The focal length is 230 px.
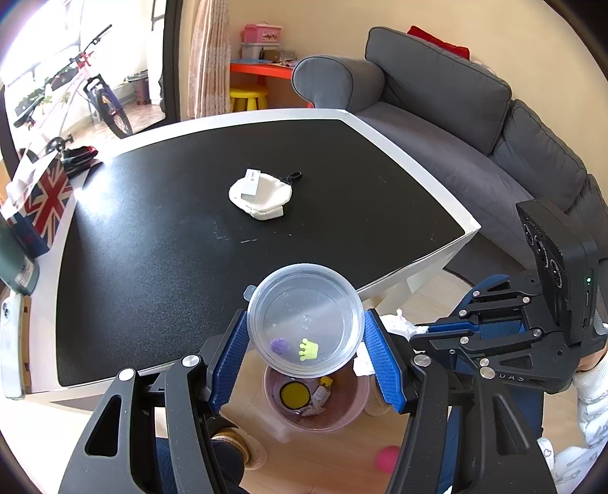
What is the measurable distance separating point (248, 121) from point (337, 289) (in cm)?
51.0

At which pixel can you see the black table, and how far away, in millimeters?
(170, 247), 239 millimeters

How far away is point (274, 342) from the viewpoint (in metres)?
0.111

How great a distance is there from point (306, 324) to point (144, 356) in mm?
167

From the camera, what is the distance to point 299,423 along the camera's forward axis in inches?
18.96

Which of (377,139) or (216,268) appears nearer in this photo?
(216,268)

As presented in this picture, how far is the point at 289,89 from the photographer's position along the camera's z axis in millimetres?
1358

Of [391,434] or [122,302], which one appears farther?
[391,434]

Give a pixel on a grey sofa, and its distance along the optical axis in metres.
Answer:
(456,114), 0.797 metres

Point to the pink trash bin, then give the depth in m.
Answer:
(350, 414), 0.375 m

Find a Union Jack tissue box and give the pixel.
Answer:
(41, 201)

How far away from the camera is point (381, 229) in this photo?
31.2 centimetres

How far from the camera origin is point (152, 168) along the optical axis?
321 millimetres

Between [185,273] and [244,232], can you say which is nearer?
[185,273]

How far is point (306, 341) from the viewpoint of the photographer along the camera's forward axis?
11.4cm

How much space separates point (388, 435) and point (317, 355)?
25.34 inches

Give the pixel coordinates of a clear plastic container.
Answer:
[304, 319]

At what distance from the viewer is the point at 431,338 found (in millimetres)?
161

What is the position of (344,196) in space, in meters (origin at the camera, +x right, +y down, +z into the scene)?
(0.057, -0.094, 0.343)

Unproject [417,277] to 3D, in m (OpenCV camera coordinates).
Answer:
(0.277, 0.049, 0.537)

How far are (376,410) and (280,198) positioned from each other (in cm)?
58.4

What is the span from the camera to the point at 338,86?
0.590m
